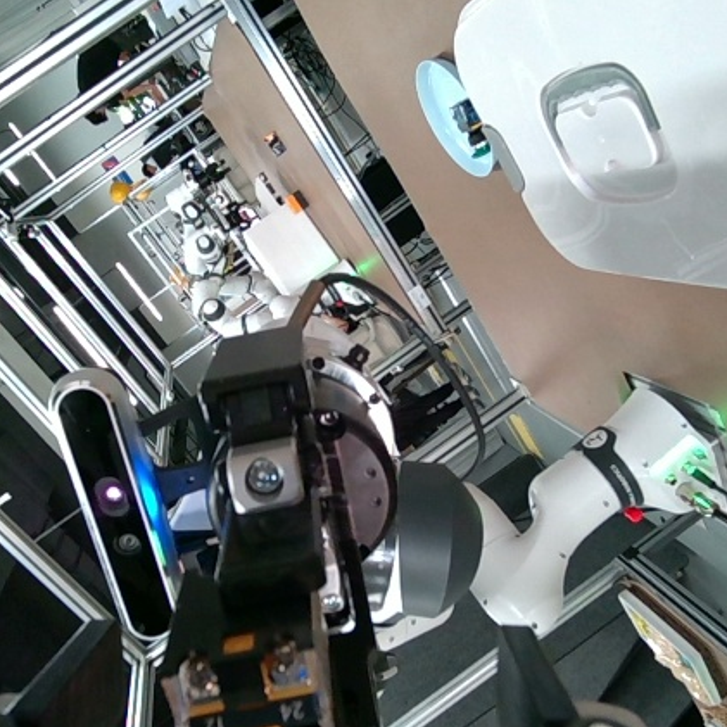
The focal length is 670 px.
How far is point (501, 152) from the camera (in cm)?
58.5
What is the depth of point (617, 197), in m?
0.470
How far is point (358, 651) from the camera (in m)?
0.256
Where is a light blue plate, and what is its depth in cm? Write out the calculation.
Pixel: (442, 90)
Endpoints: (427, 61), (475, 174)
Size in pixels = sqrt((475 - 427)^2 + (174 - 61)^2) = 123 px
Actual size ≈ 18.1 cm
Depth = focal length * actual size / size in pixels = 670 * 18.1 / 123 = 98.6 cm
